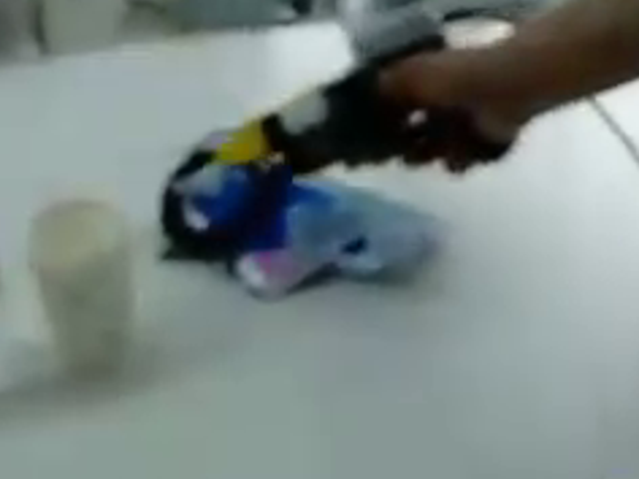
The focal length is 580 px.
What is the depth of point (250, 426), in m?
0.29
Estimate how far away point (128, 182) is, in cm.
54.0
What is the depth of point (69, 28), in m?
2.87
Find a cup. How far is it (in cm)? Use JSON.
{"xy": [77, 247], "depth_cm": 29.1}
